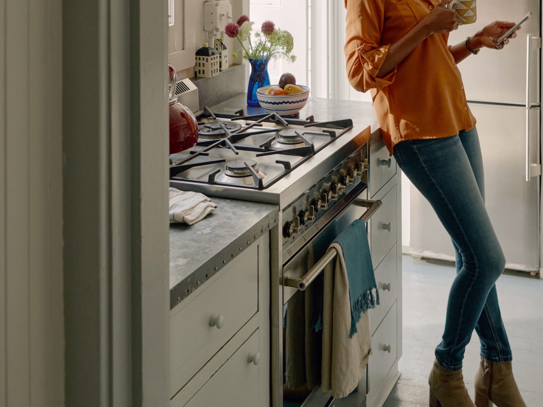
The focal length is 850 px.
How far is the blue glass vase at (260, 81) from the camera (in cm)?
293.0
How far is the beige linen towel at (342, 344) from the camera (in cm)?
215.8
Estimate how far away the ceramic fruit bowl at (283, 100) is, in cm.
276.2
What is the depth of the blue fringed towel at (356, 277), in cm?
227.9
